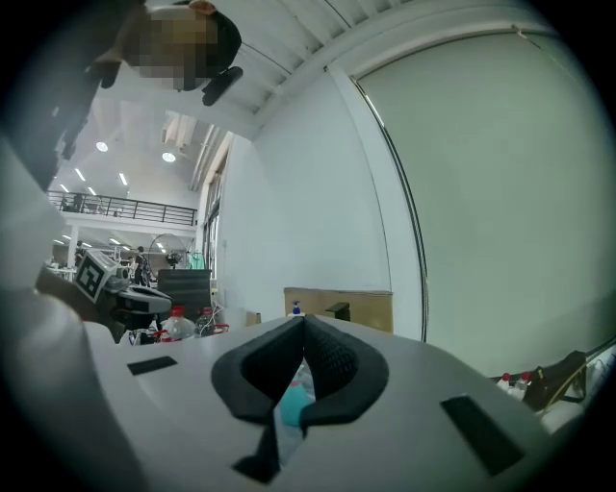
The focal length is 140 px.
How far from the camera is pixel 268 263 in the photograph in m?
1.049

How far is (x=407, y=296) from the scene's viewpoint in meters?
0.419

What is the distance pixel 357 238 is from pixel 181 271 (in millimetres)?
1421

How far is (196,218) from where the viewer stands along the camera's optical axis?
4.698 m

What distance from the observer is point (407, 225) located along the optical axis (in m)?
0.441

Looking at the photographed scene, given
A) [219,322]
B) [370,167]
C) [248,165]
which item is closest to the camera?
[370,167]

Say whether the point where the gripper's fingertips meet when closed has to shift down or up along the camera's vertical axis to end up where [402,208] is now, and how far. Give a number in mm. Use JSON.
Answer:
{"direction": "up", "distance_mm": 180}

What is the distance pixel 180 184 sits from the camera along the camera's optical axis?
4.411 metres

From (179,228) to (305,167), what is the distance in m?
5.677

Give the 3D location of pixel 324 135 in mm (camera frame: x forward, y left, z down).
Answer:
(757, -116, -660)

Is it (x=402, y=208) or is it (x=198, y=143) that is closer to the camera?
(x=402, y=208)

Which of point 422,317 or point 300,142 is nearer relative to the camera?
point 422,317

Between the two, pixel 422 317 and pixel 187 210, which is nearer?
pixel 422 317

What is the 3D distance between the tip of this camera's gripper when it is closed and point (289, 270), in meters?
0.789

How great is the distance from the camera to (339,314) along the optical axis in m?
0.462

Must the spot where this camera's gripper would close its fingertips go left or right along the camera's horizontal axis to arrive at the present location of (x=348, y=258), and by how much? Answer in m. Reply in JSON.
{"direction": "right", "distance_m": 0.195}

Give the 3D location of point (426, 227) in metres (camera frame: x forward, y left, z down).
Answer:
(0.521, -0.524, -0.071)

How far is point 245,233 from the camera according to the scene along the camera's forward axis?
1364 millimetres

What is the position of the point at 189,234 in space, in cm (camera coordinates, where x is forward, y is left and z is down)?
(448.2, 426.0, -31.7)

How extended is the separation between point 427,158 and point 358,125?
0.373 m

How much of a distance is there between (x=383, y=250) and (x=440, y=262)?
0.890 ft

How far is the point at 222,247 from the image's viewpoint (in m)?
1.898

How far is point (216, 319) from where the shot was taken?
40.21 inches

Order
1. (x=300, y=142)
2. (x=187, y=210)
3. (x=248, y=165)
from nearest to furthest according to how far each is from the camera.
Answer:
(x=300, y=142), (x=248, y=165), (x=187, y=210)

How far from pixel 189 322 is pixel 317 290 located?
3.384 ft

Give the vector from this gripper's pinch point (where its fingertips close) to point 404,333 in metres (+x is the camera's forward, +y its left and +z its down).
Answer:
(0.293, -0.351, 0.262)

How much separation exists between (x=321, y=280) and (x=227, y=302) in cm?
155.9
